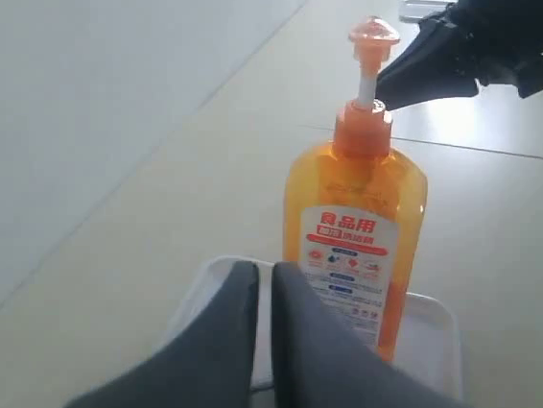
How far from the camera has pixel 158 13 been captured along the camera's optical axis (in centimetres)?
66.3

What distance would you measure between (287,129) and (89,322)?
43.3 centimetres

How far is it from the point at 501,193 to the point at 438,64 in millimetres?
350

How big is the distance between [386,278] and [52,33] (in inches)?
16.24

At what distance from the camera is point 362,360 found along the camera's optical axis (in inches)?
3.12

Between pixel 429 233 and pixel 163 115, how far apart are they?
43.0 cm

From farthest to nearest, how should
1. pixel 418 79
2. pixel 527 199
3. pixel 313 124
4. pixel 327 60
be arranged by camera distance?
pixel 327 60, pixel 313 124, pixel 527 199, pixel 418 79

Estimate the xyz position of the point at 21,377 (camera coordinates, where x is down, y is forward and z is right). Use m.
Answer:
(0.154, 0.430, -0.222)

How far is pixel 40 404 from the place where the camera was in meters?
0.409

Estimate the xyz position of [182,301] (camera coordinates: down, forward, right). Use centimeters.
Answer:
(10.0, 48.7, -9.0)

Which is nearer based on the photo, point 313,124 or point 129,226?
point 129,226

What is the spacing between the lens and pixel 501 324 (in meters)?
0.456

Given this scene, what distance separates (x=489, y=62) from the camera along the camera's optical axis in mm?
320

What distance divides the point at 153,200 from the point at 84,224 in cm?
8.8

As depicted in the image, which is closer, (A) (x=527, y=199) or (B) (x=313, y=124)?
(A) (x=527, y=199)

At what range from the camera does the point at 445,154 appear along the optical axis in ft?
2.280

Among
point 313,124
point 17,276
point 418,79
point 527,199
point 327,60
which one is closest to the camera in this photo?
point 418,79

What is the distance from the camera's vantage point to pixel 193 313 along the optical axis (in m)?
0.473

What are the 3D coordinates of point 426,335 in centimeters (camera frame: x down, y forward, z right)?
(12.2, 44.8, 14.4)

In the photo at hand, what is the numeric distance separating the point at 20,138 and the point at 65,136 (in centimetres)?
6.4

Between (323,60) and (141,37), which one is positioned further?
(323,60)

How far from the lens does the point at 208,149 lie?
2.390 ft

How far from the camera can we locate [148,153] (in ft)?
2.322
